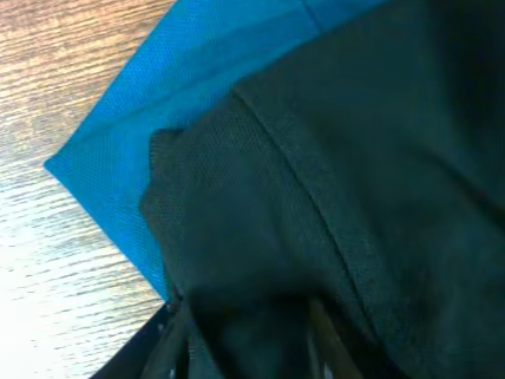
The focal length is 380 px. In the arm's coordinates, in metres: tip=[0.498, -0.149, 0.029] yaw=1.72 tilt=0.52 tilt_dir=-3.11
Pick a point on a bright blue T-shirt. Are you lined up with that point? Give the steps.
Bright blue T-shirt: pixel (191, 95)
Going straight down, the gripper lands at: (254, 304)
Error right in the picture ~ -0.020 m
Error up in the picture ~ 0.064 m
Picture right, in the arm's axes = (cos(yaw), sin(yaw)) = (cos(1.72), sin(1.72)) = (-0.149, 0.989)
Picture up, in the arm's axes = (-sin(yaw), cos(yaw)) = (-0.989, -0.149)
Move = error right * picture right + error up * picture up = -0.020 * (-0.149, 0.989) + 0.064 * (-0.989, -0.149) = (-0.060, -0.029) m
Goal = tip + move = (0.498, -0.149) + (-0.060, -0.029) = (0.438, -0.178) m
Length of the move = sqrt((-0.060)**2 + (-0.029)**2) = 0.067 m
Lined up (within 0.02 m)? 0.067 >= 0.02, so no
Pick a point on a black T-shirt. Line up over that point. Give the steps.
Black T-shirt: pixel (414, 176)
Going straight down, the gripper lands at: (254, 304)
Error right in the picture ~ 0.049 m
Error up in the picture ~ 0.036 m
Picture right, in the arm's axes = (cos(yaw), sin(yaw)) = (cos(1.72), sin(1.72)) = (-0.149, 0.989)
Picture up, in the arm's axes = (-sin(yaw), cos(yaw)) = (-0.989, -0.149)
Move = error right * picture right + error up * picture up = 0.049 * (-0.149, 0.989) + 0.036 * (-0.989, -0.149) = (-0.043, 0.043) m
Goal = tip + move = (0.498, -0.149) + (-0.043, 0.043) = (0.455, -0.106) m
Length of the move = sqrt((-0.043)**2 + 0.043**2) = 0.061 m
Lined up to begin with (within 0.02 m)? 0.061 >= 0.02, so no
